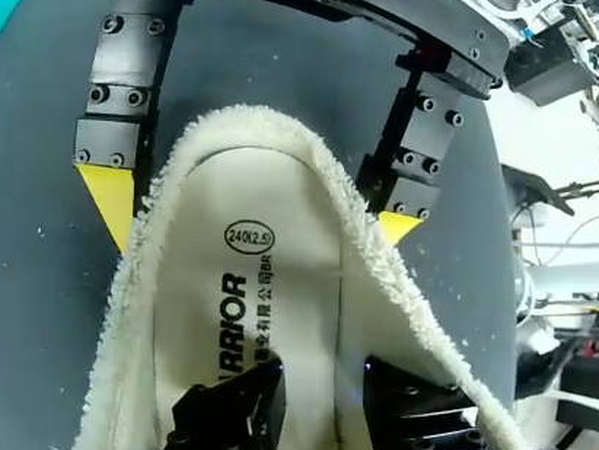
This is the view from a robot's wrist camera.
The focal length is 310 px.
nearer to lens (pixel (499, 188) / pixel (231, 248)): pixel (231, 248)
the insole near (265, 334) depth estimate: 0.106 meters
viewer distance to pixel (107, 156): 0.072 meters
foreground pick, pixel (544, 98) vs pixel (448, 107): pixel (448, 107)
depth to pixel (248, 373): 0.089 meters
pixel (556, 172) depth value: 1.624 meters
pixel (231, 248) to the insole near (265, 334) straight line: 0.033 meters
